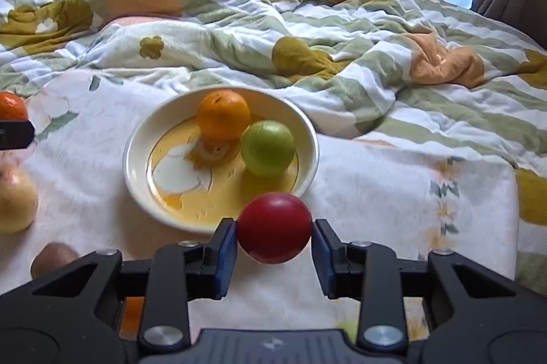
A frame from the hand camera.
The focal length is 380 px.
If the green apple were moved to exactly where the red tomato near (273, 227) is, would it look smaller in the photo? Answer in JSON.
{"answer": "no"}
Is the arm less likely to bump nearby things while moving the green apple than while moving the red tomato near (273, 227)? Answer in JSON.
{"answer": "no"}
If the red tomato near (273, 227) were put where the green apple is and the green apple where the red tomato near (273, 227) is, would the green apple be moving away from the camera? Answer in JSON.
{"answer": "no"}
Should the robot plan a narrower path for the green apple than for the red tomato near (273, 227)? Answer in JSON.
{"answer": "no"}
